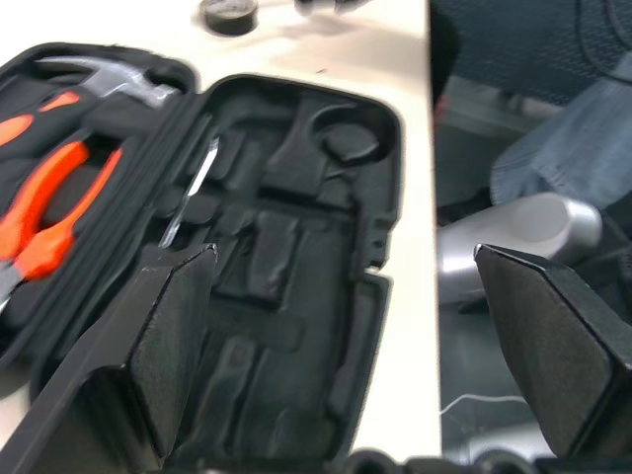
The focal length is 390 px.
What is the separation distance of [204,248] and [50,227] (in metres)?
0.169

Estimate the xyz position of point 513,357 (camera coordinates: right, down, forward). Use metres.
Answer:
(0.044, 0.027, 0.086)

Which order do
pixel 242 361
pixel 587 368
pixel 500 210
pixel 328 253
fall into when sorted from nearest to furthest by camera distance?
pixel 587 368
pixel 242 361
pixel 328 253
pixel 500 210

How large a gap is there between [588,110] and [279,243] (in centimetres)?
77.6

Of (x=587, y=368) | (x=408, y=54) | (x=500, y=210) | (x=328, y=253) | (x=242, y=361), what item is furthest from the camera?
(x=500, y=210)

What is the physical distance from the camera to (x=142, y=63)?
0.285m

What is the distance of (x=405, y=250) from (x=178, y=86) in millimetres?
202

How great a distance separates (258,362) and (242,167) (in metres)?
0.124

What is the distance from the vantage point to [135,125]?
253 millimetres

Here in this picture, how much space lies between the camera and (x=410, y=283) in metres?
0.225

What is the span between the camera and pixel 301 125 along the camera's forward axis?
0.868 ft

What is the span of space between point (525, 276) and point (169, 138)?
226 mm

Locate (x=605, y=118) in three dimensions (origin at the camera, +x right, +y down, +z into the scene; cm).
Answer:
(51.7, -21.5, 68.8)

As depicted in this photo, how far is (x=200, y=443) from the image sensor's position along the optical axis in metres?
0.158

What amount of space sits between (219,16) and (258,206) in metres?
0.218

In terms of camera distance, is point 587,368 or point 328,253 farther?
point 328,253

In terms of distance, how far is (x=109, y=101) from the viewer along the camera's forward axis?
26.5cm

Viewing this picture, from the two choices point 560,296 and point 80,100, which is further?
point 80,100

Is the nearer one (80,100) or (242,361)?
(242,361)

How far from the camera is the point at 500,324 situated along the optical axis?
0.306 ft

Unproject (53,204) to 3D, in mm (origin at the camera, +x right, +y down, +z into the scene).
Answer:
(-150, -19, 221)

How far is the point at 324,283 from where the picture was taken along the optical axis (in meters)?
0.217

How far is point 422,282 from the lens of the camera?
0.226 meters
